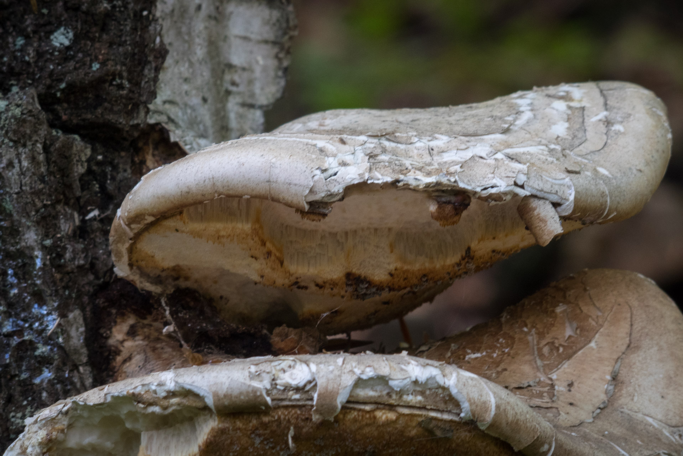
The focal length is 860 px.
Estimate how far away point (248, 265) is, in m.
0.232
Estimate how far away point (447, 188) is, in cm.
19.1
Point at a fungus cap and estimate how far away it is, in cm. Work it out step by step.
Location: (389, 201)
Edges: (115, 262), (668, 139)
Size in pixels = √((668 - 115)² + (262 - 139)²) = 567 px
Actual size ≈ 14.5 cm
Depth = focal length × actual size / size in pixels = 860 × 14.5 / 567 = 22.0 cm
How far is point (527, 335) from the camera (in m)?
0.243
